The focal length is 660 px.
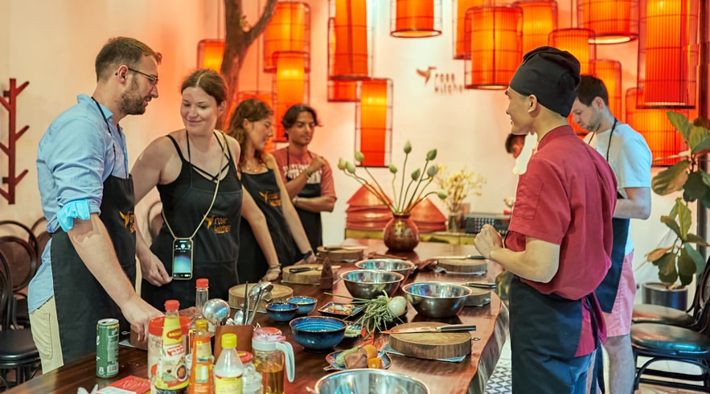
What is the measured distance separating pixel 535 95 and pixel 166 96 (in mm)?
4326

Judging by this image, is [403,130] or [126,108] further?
[403,130]

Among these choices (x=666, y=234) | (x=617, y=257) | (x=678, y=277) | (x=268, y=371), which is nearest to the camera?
(x=268, y=371)

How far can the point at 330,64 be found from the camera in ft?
16.5

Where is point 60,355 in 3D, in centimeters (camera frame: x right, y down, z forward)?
(-99, 53, 223)

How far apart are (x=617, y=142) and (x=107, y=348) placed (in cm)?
254

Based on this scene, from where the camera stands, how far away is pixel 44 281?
7.23ft

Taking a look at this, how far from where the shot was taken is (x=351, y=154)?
7013 mm

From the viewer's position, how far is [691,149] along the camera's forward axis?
4707 millimetres

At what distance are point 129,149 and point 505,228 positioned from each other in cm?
322

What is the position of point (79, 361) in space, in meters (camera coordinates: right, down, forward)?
(-0.79, 0.47, 1.88)

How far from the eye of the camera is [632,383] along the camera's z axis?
338 centimetres

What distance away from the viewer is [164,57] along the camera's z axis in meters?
5.71

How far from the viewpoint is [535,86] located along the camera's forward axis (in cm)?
204

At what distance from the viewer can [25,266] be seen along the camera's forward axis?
3.96m

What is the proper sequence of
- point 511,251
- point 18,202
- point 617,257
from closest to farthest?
point 511,251 < point 617,257 < point 18,202

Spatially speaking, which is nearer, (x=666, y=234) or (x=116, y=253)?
(x=116, y=253)

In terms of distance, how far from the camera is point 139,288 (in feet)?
16.5

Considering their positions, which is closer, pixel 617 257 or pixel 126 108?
pixel 126 108

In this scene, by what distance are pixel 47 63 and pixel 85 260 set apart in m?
2.64

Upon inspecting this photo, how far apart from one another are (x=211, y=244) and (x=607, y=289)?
6.12ft

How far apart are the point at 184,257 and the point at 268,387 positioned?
4.52ft

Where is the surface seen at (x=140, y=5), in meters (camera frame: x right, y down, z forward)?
(-1.73, -1.54, 5.31)
